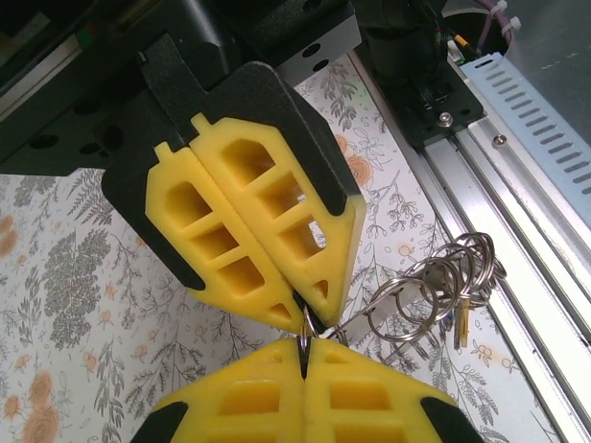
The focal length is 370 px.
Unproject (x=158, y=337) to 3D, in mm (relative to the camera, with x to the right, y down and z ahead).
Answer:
(-134, 114, 366)

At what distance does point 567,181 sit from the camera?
0.291 meters

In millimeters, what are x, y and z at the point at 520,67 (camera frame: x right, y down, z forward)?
(214, -146, 350)

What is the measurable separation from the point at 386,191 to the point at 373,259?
67 mm

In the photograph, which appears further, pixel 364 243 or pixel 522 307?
pixel 364 243

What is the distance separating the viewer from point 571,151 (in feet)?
0.984

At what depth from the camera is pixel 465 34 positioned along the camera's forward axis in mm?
397

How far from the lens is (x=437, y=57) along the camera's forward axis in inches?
13.92

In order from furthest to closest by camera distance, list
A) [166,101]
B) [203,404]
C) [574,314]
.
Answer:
[574,314]
[166,101]
[203,404]

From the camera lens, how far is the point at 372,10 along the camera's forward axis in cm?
29.5

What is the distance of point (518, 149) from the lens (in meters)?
0.317

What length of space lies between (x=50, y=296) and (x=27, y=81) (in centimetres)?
44.4

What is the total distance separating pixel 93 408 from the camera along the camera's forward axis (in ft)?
1.174

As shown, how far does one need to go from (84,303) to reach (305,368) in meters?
0.427

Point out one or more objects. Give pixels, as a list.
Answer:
- silvery-grey metal keyring [418, 298]

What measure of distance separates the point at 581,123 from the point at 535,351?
0.635ft

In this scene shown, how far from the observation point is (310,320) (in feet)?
0.333

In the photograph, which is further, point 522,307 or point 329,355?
point 522,307
